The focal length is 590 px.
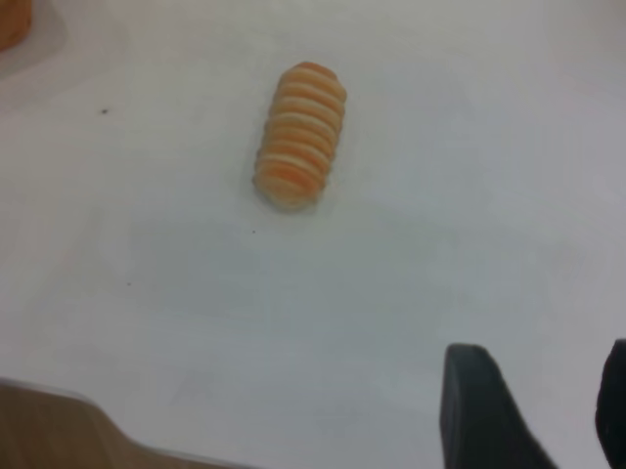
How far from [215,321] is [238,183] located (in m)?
0.13

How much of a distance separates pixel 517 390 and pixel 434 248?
126mm

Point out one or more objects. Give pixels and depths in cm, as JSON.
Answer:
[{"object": "long bread", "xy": [298, 135], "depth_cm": 48.1}]

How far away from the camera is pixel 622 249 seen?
0.51 meters

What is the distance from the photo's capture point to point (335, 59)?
23.14 inches

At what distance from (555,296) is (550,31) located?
0.32 m

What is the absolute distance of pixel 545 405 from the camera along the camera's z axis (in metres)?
0.44

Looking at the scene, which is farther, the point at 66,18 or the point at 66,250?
the point at 66,18

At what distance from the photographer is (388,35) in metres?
0.61

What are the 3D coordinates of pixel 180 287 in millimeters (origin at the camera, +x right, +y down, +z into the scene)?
(-97, 37, 452)

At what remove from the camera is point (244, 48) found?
0.58m

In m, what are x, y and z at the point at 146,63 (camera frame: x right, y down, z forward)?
(-0.151, -0.165, 0.559)

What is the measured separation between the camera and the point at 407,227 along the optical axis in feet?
1.64

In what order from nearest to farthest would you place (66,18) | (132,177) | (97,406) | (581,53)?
(97,406) → (132,177) → (66,18) → (581,53)

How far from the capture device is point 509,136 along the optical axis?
0.56 m

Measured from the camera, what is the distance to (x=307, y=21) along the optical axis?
0.61m

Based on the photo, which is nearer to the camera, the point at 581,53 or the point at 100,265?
the point at 100,265

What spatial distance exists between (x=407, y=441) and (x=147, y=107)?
0.35 m
